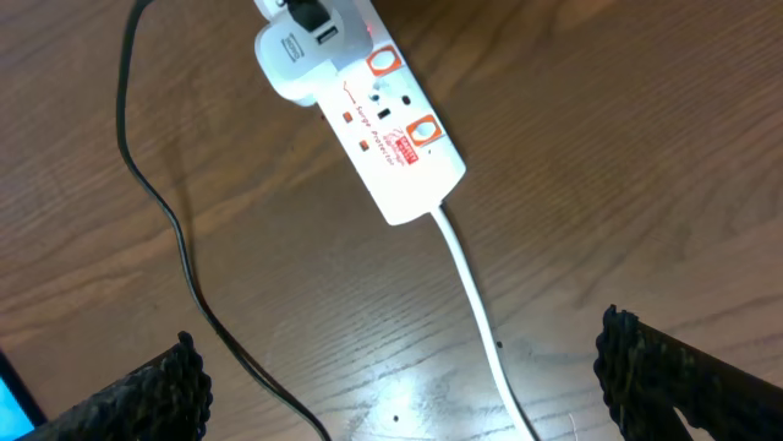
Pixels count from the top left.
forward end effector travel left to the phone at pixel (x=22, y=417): 162 mm
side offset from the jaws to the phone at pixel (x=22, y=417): 312 mm to the left
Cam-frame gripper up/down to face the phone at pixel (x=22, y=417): down
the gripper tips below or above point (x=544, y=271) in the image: below
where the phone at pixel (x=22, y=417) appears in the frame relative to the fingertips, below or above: below
